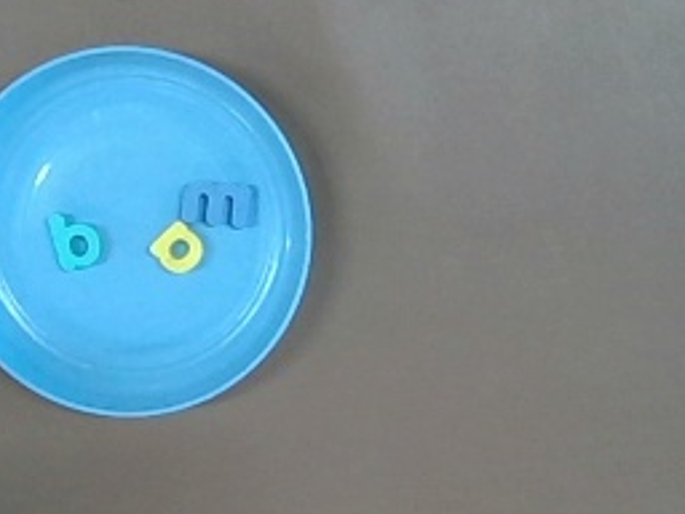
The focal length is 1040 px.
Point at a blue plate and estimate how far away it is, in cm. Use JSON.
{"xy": [14, 327], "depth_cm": 56.9}
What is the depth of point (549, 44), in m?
0.56
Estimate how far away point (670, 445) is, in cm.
58.4
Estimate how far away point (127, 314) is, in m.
0.57
